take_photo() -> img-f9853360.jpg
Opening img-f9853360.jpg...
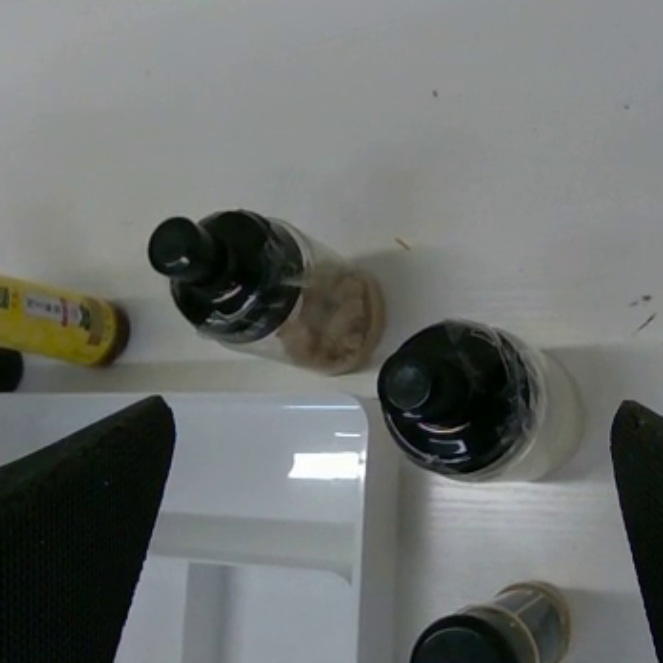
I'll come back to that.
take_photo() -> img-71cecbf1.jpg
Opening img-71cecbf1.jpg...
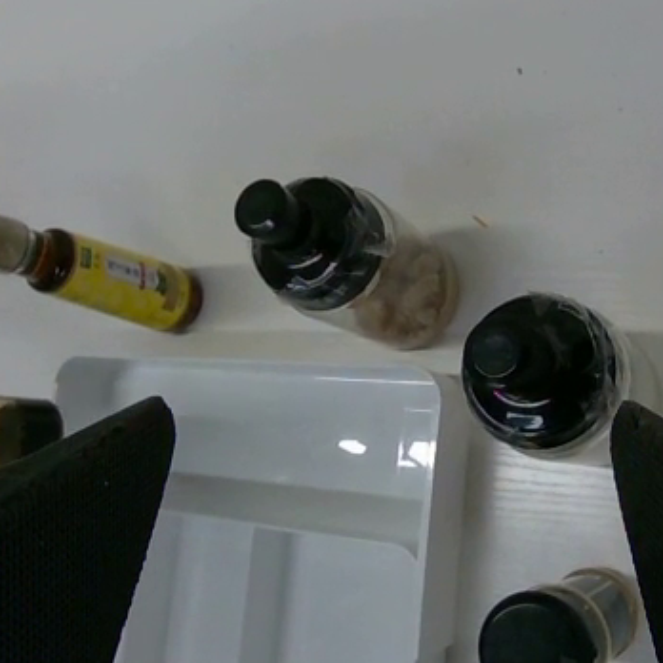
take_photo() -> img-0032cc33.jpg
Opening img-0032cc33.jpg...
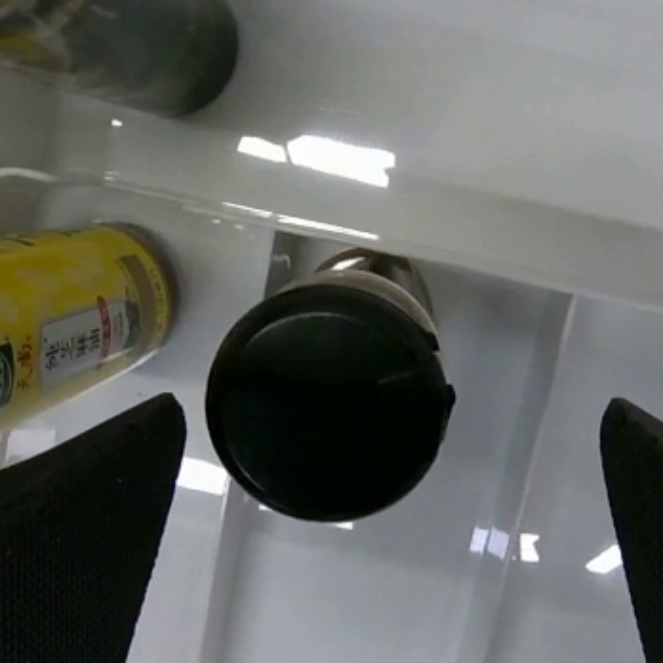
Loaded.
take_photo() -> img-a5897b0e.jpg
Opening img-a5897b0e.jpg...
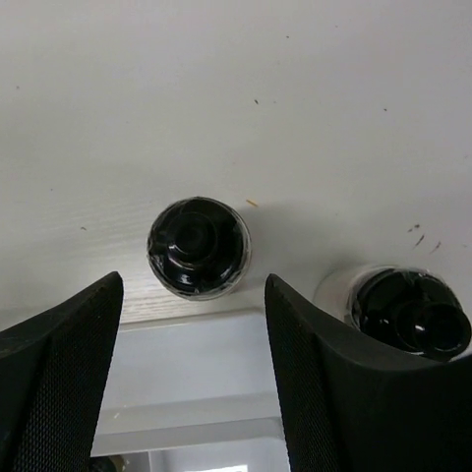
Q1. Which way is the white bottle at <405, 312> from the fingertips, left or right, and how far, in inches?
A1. right by 4.0

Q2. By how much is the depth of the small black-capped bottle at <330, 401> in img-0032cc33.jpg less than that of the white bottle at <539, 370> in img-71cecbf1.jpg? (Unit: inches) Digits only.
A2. 4.9

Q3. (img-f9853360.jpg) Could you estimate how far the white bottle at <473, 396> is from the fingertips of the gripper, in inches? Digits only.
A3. 4.4

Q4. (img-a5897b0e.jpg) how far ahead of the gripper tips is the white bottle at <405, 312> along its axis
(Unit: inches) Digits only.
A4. 0.4

